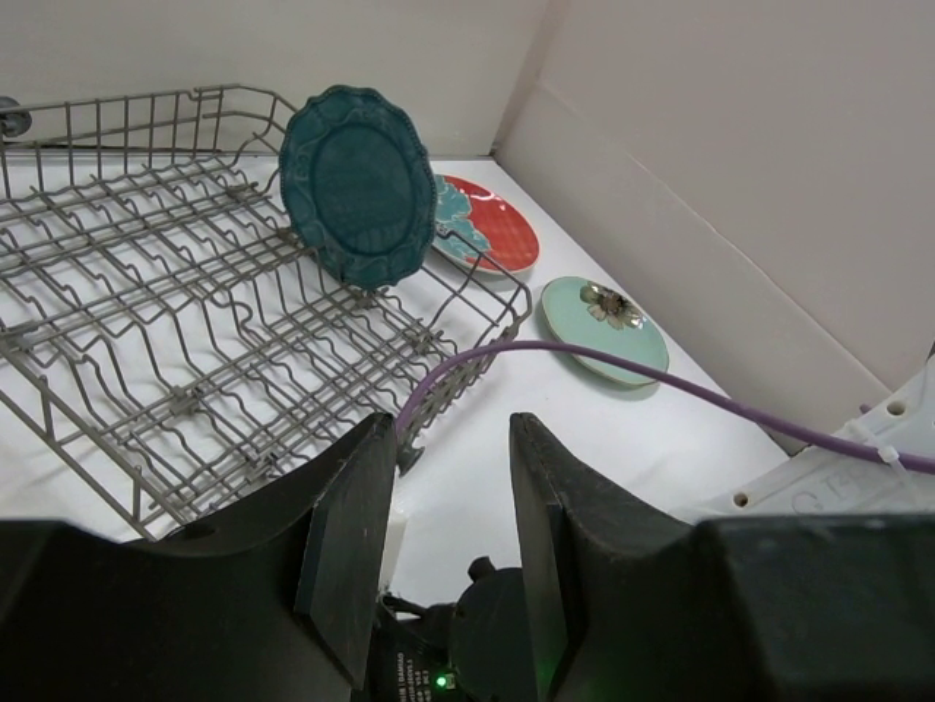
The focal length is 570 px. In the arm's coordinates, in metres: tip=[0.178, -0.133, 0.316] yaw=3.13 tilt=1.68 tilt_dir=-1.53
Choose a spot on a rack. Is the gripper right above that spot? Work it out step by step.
Rack: pixel (183, 351)
Going straight down, the gripper lands: below the picture
Error right in the picture ≈ -0.138 m
Error up in the picture ≈ 0.263 m
Picture right, in the arm's axes = (cos(yaw), sin(yaw)) = (cos(3.13), sin(3.13)) = (-1.000, 0.012)
Picture up, in the arm's axes = (-sin(yaw), cos(yaw)) = (-0.012, -1.000)
Move = error right * picture right + error up * picture up = -0.138 * (-1.000, 0.012) + 0.263 * (-0.012, -1.000) = (0.135, -0.265) m
New position = tip + move = (0.178, -0.133) + (0.135, -0.265) = (0.313, -0.398) m
Distance to move = sqrt(0.135^2 + (-0.265)^2) = 0.297 m
Lined up (within 0.02 m)? 0.297 >= 0.02, so no
